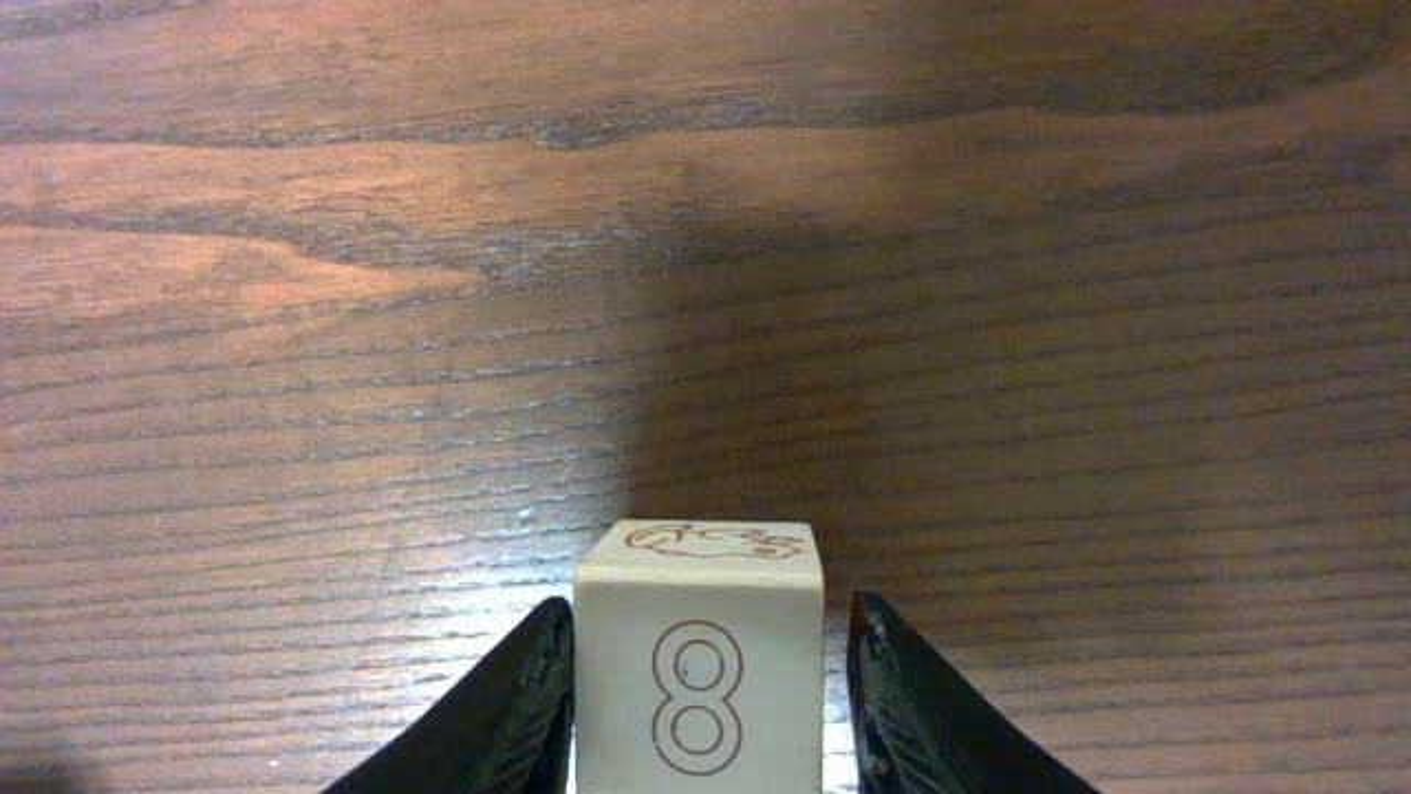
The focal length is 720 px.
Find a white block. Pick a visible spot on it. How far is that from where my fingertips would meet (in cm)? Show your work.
Where the fingertips would meet: at (697, 657), depth: about 9.5 cm
White block: at (697, 592), depth: about 8.3 cm
Ahead = object depth - fingertip depth = 8.3 - 9.5 = -1.2 cm
Right of the fingertips: about 0.0 cm
Down from the fingertips: about -1.2 cm
Total distance = sqrt(ahead^2 + right^2 + down^2) = sqrt((-1.2)^2 + 0.0^2 + (-1.2)^2) = 1.7 cm
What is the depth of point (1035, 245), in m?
0.109
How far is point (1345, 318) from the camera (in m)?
0.106
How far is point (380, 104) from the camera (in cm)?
11.7
